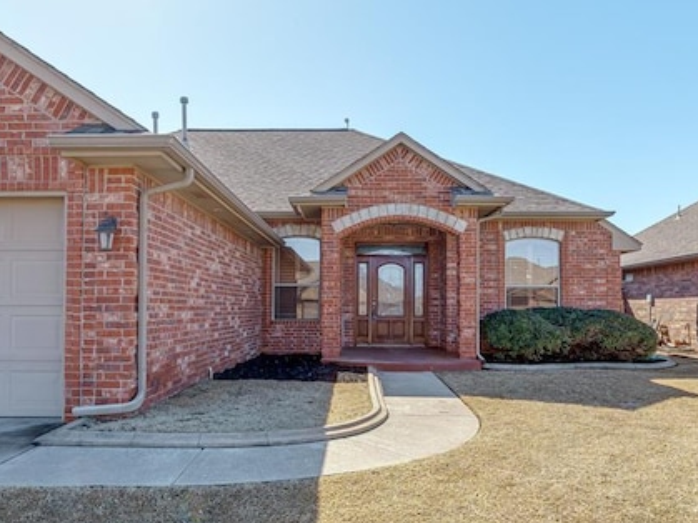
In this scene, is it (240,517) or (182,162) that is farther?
(182,162)

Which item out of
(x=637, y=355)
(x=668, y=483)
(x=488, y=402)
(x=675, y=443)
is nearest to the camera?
(x=668, y=483)

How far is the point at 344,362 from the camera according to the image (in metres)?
9.70

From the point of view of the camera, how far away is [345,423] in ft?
16.9

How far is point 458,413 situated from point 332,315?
440 cm

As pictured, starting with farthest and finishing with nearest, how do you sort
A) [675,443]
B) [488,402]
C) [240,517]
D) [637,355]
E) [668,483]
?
[637,355] > [488,402] > [675,443] > [668,483] > [240,517]

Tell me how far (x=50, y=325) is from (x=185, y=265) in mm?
2014

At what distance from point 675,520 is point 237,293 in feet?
27.1

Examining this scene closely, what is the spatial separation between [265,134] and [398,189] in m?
8.42

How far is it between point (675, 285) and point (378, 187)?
1259 centimetres

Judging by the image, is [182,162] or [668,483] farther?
[182,162]

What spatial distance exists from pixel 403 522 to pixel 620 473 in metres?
2.15

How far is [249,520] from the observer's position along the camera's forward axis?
3026mm

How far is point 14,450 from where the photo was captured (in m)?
4.40

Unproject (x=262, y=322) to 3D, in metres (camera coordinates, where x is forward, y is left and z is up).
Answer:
(12.10, 2.22, -1.56)

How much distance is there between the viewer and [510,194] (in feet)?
43.2

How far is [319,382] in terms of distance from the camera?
314 inches

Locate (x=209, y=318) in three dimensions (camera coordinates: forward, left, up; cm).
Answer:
(817, 242, -100)

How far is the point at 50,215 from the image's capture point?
5.60m

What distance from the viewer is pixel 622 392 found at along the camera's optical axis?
747 cm

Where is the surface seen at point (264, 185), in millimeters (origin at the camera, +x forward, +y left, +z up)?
(13332, 2358, 2055)

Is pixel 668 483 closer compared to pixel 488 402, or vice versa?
pixel 668 483

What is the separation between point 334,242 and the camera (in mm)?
9950
